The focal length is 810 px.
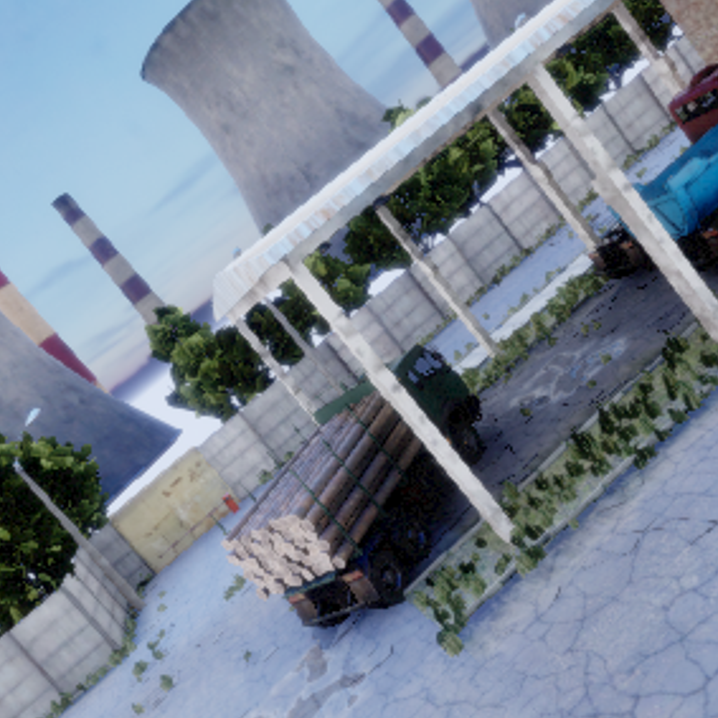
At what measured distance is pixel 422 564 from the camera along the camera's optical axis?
66.7 feet

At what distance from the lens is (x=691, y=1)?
105 feet

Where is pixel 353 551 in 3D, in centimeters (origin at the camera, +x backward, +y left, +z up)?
(-1859, 18, -446)

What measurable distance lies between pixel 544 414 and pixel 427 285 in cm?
2264

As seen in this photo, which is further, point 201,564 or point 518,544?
point 201,564

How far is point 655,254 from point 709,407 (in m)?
4.03

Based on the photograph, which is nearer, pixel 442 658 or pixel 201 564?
pixel 442 658

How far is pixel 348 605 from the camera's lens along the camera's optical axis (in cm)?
1898

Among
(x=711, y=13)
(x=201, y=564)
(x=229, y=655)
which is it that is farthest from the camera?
(x=201, y=564)

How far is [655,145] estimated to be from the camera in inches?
1892

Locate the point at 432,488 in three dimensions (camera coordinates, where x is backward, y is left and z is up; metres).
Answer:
(-21.42, -1.85, -3.43)

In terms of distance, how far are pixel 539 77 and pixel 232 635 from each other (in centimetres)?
1835

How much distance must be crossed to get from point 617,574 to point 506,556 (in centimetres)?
331

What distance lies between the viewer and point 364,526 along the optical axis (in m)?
19.0

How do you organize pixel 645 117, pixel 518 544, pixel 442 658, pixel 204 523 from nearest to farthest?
pixel 442 658 < pixel 518 544 < pixel 204 523 < pixel 645 117

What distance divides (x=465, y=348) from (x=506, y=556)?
67.4 ft

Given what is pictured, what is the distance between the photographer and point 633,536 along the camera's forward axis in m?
15.1

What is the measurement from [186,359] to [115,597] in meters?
16.1

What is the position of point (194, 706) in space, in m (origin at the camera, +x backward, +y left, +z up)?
(-22.37, 4.71, -9.86)

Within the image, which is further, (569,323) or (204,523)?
(204,523)

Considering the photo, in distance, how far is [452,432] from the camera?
2361 centimetres

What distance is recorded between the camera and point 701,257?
24.0 meters

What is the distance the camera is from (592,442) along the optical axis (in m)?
18.8
